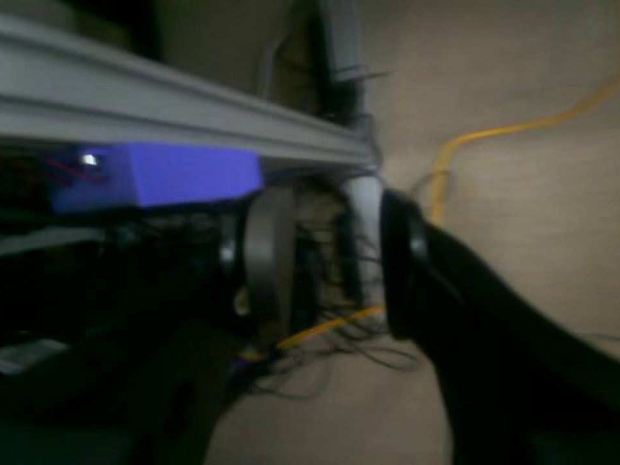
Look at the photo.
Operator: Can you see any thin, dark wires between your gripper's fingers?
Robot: Yes, there are tangled dark wires between the fingers.
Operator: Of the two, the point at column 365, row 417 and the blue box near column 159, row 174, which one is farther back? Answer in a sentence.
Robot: My answer is the point at column 365, row 417.
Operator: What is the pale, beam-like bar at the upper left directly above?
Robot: The pale bar is above a blue-purple box-shaped object.
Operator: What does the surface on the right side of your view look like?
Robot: A plain, brownish-grey floor
